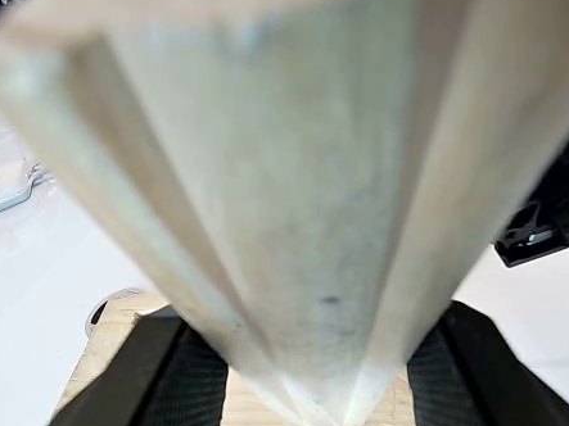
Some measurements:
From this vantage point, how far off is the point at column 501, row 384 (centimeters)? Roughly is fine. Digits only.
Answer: 5
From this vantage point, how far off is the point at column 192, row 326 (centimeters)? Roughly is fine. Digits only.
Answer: 7
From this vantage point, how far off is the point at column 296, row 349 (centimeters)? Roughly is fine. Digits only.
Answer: 7
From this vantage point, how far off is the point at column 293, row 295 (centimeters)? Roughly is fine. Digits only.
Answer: 6
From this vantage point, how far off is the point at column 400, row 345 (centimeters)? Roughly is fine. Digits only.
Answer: 7
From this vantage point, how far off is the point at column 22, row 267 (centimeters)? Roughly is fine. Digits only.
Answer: 42
